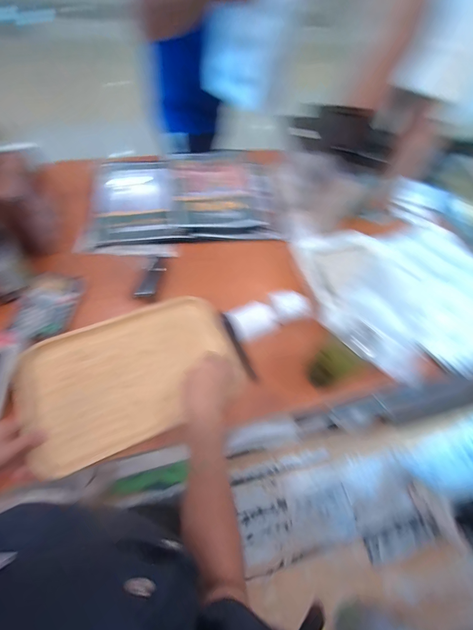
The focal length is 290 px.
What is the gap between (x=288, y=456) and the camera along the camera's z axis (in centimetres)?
125.6

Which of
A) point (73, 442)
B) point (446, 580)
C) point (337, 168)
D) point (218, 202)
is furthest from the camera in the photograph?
point (446, 580)

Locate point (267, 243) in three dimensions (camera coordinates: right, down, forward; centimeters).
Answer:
(7.4, -17.2, 69.8)

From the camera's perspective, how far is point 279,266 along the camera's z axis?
65.1 centimetres

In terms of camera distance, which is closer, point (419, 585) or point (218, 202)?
point (218, 202)

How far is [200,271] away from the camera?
653 millimetres

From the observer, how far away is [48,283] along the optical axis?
577mm

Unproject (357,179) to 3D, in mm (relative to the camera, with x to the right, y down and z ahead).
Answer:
(267, -300, 639)

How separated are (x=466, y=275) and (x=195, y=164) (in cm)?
78.3

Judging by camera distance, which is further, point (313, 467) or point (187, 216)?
point (313, 467)

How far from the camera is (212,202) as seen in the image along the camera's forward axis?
75.6cm

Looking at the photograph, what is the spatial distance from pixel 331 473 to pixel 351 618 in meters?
0.445

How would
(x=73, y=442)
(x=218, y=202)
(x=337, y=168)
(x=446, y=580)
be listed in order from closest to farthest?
1. (x=73, y=442)
2. (x=337, y=168)
3. (x=218, y=202)
4. (x=446, y=580)

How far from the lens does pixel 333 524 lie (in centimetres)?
115.7

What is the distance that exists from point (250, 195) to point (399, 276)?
422 mm

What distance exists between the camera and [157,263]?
642mm

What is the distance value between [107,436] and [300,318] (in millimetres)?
397

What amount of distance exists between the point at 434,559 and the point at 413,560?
79 mm

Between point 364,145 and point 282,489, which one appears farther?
point 282,489

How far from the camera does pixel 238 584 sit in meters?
0.309

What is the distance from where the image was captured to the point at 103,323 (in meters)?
0.551

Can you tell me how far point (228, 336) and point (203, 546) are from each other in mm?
332

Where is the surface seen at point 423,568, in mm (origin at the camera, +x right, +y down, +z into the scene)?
(737, 1000, 1138)
